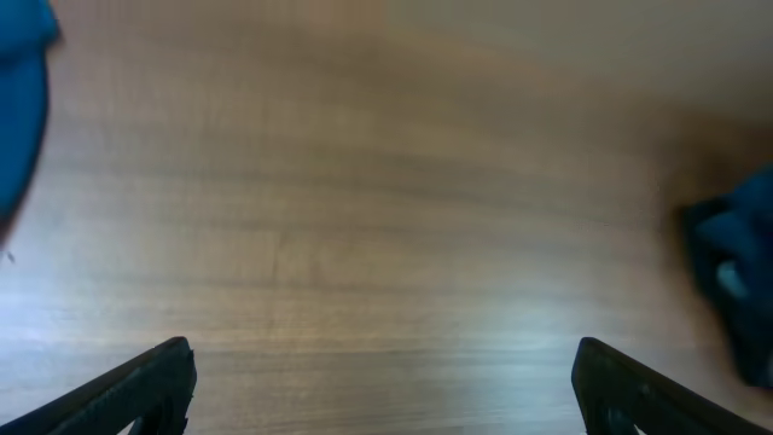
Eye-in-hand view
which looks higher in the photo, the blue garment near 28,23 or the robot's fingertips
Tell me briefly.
The blue garment near 28,23 is higher in the photo.
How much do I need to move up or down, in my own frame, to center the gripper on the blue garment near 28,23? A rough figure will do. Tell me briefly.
Around 75mm up, I think.
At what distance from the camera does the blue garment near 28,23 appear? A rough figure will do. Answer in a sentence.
Its depth is about 322mm.
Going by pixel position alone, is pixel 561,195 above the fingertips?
Yes.
